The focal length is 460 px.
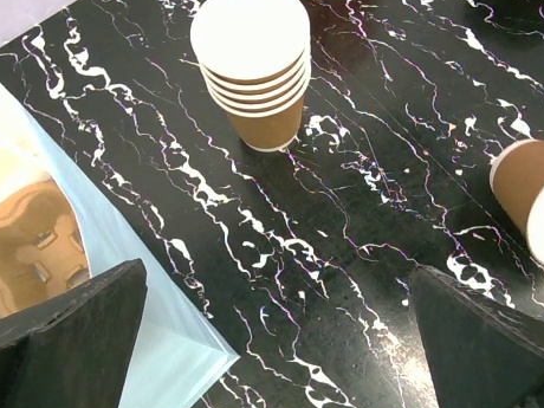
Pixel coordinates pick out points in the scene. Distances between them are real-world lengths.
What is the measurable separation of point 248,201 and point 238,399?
0.18 metres

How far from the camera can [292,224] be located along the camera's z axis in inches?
17.09

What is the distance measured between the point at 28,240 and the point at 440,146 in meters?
0.39

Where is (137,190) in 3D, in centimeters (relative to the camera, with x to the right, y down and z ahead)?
(-13.3, -1.3, 46.3)

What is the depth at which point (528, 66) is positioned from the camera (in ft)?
1.53

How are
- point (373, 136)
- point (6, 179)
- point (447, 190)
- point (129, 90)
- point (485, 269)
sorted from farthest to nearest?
point (129, 90)
point (373, 136)
point (447, 190)
point (485, 269)
point (6, 179)

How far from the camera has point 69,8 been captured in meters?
0.56

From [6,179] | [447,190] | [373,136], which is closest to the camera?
[6,179]

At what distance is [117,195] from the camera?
464 mm

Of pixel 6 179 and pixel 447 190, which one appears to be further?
pixel 447 190

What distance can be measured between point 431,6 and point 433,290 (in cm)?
46.7

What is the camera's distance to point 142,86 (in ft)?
1.67

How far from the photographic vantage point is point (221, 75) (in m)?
0.33

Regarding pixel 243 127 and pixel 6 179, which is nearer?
pixel 6 179

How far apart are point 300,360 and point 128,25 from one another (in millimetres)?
418

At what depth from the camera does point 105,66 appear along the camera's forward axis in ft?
1.72

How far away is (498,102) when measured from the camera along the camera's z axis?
0.46 metres

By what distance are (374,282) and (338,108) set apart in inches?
7.14

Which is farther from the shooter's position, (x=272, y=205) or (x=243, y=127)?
(x=272, y=205)

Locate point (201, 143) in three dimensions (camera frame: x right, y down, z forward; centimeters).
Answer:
(-7.1, -6.1, 47.5)

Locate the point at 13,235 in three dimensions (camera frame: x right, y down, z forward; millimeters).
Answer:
(-212, 26, 382)

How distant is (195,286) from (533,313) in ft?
0.97

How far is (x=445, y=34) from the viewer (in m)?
0.49
